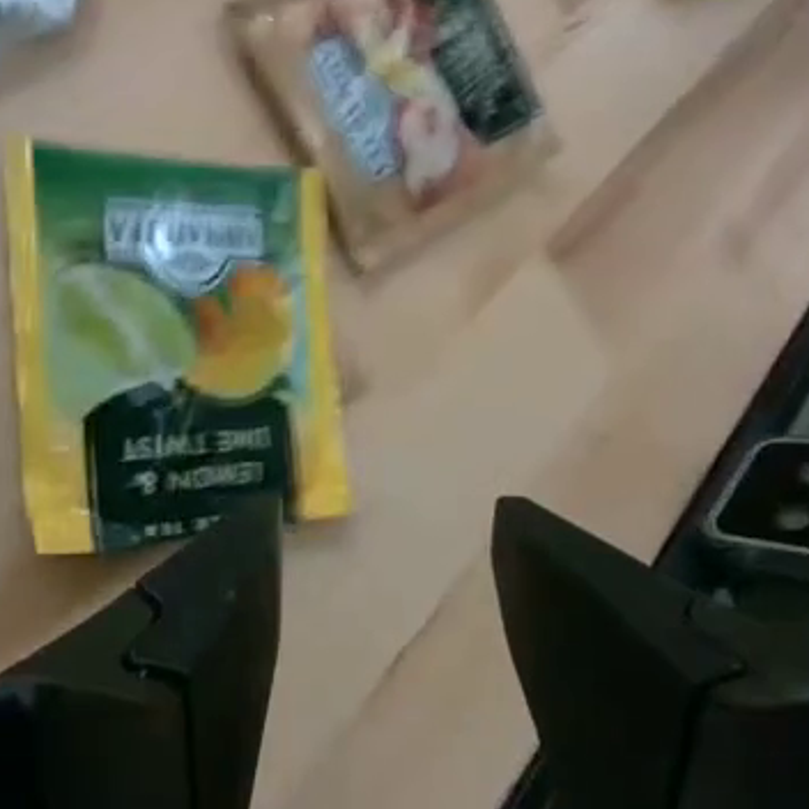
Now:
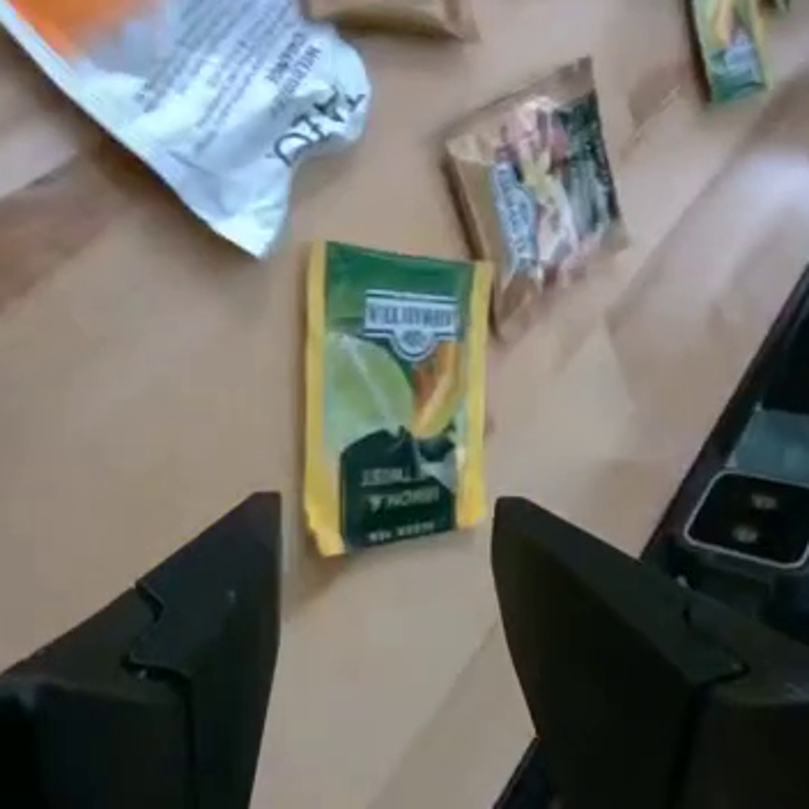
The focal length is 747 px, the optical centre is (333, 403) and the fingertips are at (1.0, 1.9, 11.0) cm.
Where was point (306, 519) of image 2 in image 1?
[26, 504]
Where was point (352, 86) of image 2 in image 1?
out of view
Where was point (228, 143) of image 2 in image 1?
out of view
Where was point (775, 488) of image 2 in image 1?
out of view
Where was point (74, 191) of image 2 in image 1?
out of view
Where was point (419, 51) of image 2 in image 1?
out of view
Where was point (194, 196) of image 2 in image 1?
out of view
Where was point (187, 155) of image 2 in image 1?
out of view
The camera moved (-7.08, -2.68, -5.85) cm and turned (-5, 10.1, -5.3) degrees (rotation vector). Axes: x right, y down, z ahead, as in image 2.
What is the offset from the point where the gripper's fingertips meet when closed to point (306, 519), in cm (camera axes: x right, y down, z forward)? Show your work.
Match in image 1: (26, 504)
Lens distortion: small
Without the rotation = (26, 504) rotated by (5, -10.1, 5.3) degrees = (-145, 407)
Shift in x = -145 - 306 = -451 px
Pixels from centre = -145 - 333 = -478 px
Depth = (focal length × move right - pixels from centre × move ahead) / shift = (747 × (-7.08) - (-478) × (-5.85)) / (-451) = (-5288.76 - 2796.3) / (-451) = -8085.06 / (-451) = 17.9 cm
Right of the camera = (x - centre x) × depth / focal length = (306 - 333) × 17.9 / 747 = -0.6 cm
Down from the camera = (y - centre y) × depth / focal length = (519 - 403) × 17.9 / 747 = 2.8 cm
Offset = (right, down, depth) - fingertips = (-0.6, 2.8, 17.9) - (1.0, 1.9, 11.0) = (-1.6, 0.9, 6.9) cm
Between the fingers? no
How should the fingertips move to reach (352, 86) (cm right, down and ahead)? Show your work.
Match in image 1: out of view, so can't triangulate
Depth ≈ 18.0 cm
Right of the camera = (x - centre x) × depth / focal length = (352 - 333) × 18.0 / 747 = 0.5 cm
Down from the camera = (y - centre y) × depth / focal length = (86 - 403) × 18.0 / 747 = -7.6 cm
Offset = (right, down, depth) - fingertips = (0.5, -7.6, 18.0) - (1.0, 1.9, 11.0) = (-0.5, -9.5, 7.0) cm
Between the fingers? no
